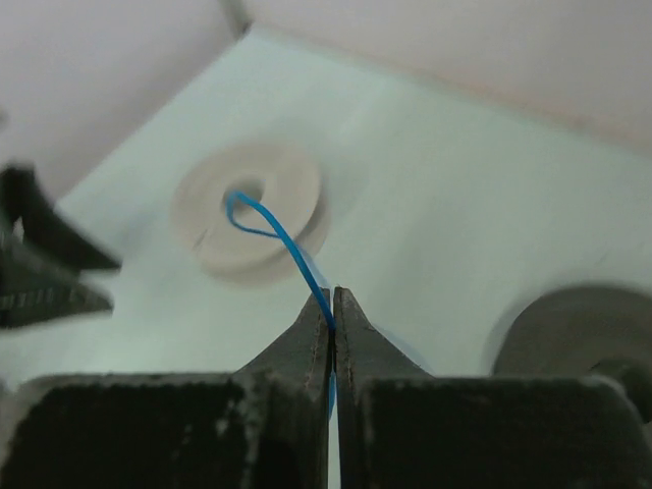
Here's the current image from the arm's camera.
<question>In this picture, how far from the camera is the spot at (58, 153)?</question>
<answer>It's about 74.8 centimeters away.</answer>
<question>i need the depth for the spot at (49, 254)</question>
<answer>40.3 centimeters, roughly.</answer>
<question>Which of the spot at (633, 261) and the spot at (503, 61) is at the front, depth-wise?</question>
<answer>The spot at (633, 261) is the nearer one.</answer>
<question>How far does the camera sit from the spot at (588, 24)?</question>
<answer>It's roughly 49.0 centimeters from the lens.</answer>
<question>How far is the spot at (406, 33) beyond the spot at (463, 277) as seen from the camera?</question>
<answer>The spot at (406, 33) is farther by 14.2 centimeters.</answer>
